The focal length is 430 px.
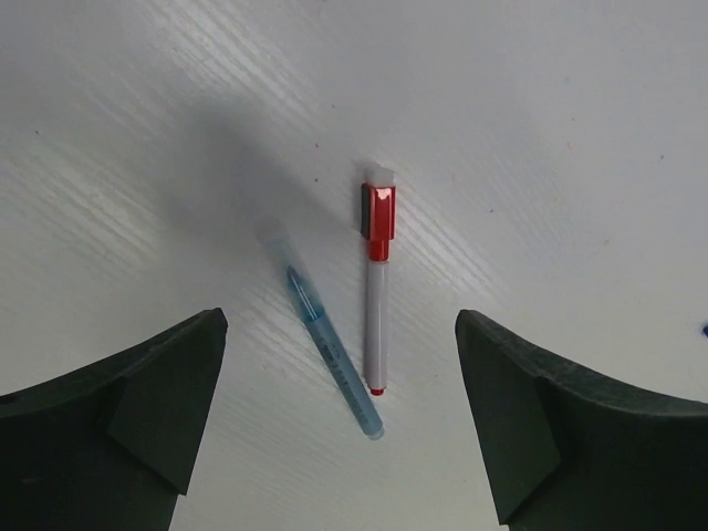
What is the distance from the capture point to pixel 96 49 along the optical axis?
0.148m

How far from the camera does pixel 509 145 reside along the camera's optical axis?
200 millimetres

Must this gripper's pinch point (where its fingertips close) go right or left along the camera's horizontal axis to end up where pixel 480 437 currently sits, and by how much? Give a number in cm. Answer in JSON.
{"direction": "right", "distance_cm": 4.2}

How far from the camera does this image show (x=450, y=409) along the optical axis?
24.3 cm

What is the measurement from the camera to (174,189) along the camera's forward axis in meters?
0.169

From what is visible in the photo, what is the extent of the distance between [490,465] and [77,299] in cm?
16.4

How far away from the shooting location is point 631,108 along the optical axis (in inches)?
8.33

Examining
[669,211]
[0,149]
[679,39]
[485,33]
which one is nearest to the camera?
[0,149]

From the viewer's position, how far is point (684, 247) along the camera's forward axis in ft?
0.821

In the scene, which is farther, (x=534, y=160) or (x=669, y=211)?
(x=669, y=211)

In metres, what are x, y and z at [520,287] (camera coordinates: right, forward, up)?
(0.086, 0.228, -0.008)

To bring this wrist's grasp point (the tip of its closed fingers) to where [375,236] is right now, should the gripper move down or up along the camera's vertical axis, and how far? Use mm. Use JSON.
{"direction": "up", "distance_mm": 31}

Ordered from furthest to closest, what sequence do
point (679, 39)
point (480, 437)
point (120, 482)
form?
point (679, 39) > point (480, 437) > point (120, 482)

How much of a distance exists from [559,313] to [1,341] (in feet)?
0.867

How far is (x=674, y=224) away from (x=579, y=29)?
0.125m

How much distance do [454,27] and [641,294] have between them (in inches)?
7.41

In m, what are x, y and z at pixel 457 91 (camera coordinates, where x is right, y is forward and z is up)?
(0.043, 0.186, 0.078)

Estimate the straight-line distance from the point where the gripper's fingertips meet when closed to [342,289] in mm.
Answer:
53

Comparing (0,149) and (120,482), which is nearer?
(120,482)

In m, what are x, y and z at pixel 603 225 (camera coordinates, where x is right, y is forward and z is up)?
(0.132, 0.230, 0.025)

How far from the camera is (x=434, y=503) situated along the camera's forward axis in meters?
0.265

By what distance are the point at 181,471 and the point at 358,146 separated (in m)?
0.135

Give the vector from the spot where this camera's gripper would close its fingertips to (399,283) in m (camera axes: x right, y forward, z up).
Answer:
(0.026, 0.059, 0.010)

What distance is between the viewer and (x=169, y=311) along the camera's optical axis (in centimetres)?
18.4

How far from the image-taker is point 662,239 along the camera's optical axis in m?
0.244

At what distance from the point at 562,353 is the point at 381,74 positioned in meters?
0.186
